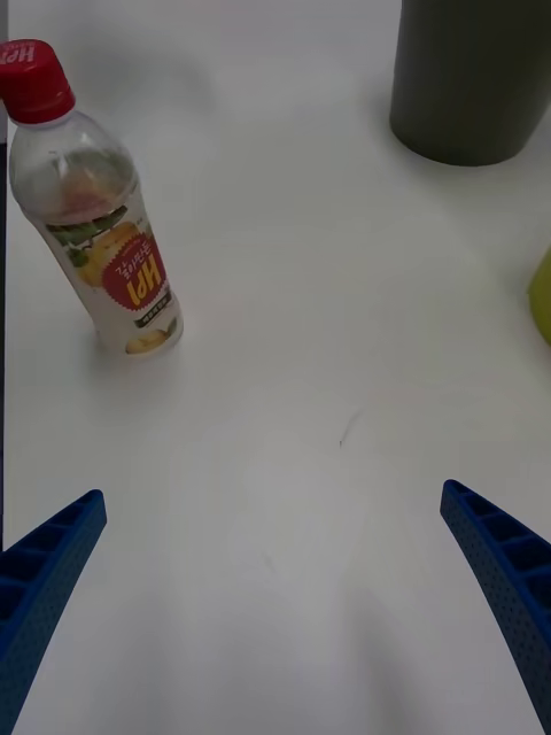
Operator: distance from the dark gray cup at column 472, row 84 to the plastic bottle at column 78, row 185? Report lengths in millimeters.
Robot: 369
